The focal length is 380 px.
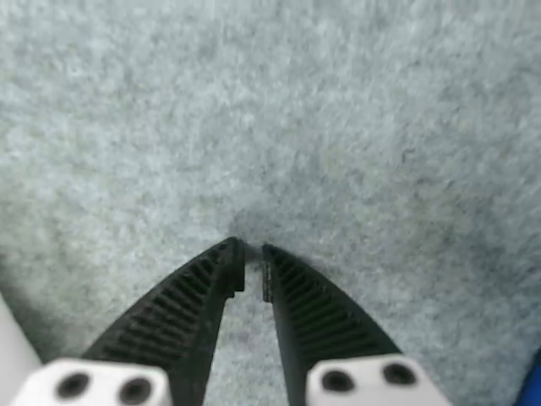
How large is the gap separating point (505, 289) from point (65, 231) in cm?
13.5

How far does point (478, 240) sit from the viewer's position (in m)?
0.112

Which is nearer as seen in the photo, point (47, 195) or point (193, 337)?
point (193, 337)

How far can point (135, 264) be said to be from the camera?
121 millimetres

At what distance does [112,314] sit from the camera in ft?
0.419

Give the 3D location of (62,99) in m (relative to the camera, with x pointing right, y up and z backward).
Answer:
(-0.054, 0.027, -0.104)

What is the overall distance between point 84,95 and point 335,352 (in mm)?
90

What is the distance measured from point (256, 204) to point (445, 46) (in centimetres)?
6.3

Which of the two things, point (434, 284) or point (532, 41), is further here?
point (434, 284)

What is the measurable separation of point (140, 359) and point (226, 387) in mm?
65

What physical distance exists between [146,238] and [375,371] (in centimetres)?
7.5

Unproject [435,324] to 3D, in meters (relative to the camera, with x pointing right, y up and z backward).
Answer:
(0.054, -0.040, -0.123)

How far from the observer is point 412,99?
0.326 feet

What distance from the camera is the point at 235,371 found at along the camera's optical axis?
0.134m

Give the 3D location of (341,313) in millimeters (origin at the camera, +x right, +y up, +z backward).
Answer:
(18, -28, -94)

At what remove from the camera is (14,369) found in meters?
0.122

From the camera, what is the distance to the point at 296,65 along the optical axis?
0.321 ft

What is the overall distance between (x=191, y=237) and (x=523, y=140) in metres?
0.095

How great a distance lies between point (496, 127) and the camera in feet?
0.330

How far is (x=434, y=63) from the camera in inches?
3.78
